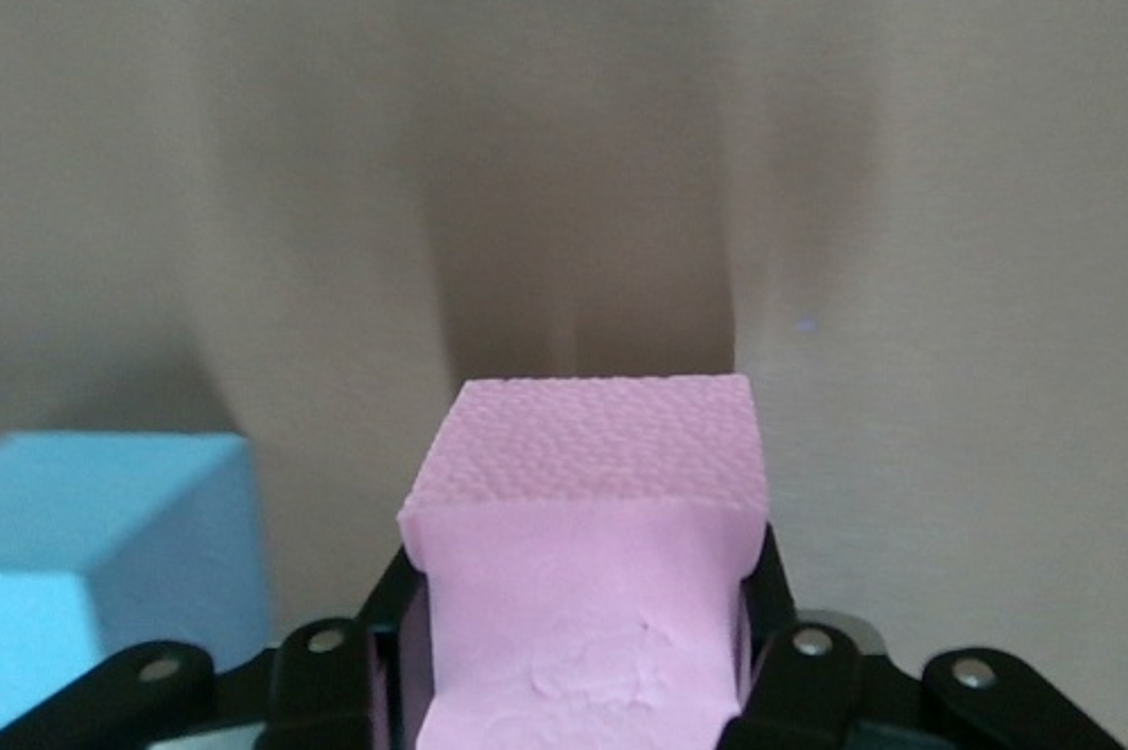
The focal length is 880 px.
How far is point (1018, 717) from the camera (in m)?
0.100
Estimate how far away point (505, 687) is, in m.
0.140
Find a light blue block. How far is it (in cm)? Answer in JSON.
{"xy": [68, 550], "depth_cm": 16.1}
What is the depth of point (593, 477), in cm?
14.2
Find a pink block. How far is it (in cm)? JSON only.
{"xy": [582, 518], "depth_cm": 13.6}
